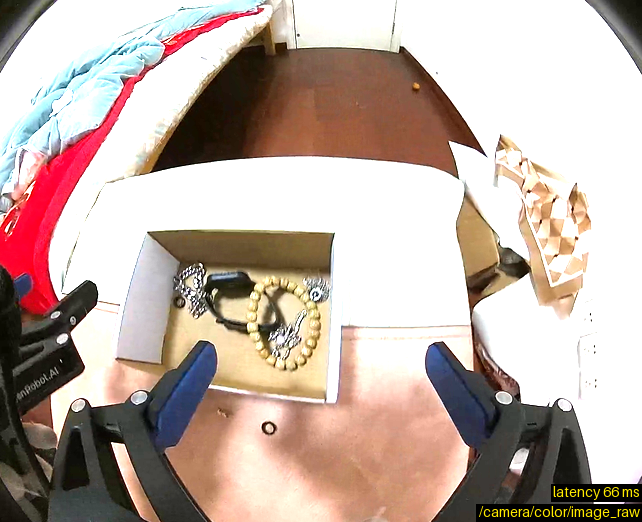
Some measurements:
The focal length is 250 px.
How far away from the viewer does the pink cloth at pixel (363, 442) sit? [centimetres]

18.1

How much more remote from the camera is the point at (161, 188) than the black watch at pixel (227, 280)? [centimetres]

9.5

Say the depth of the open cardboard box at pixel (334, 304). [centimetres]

16.3

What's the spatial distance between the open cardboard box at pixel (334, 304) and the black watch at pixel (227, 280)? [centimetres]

10.5

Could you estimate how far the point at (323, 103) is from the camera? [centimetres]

112.1

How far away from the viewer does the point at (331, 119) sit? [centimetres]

105.3

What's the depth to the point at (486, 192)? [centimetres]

56.9

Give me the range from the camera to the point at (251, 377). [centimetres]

20.7

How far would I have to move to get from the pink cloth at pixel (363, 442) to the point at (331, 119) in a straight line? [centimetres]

120.1

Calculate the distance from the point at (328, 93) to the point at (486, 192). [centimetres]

102.5

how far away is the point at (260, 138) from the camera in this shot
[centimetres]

100.1

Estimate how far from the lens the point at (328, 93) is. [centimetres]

116.7

